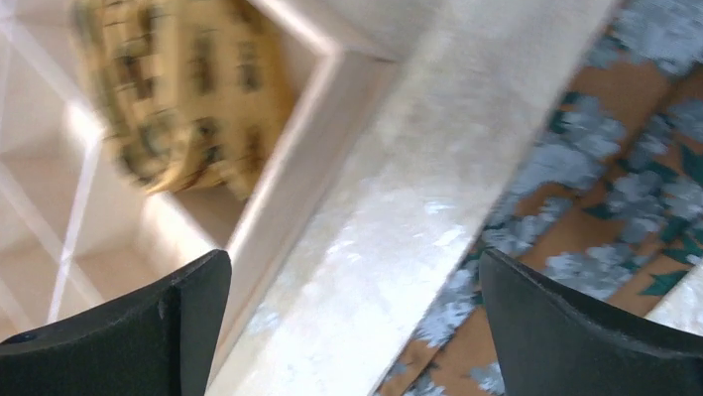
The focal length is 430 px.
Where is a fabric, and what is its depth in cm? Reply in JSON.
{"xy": [185, 82], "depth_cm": 16.1}
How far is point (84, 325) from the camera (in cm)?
8.4
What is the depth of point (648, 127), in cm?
14.5
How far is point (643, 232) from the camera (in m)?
0.15
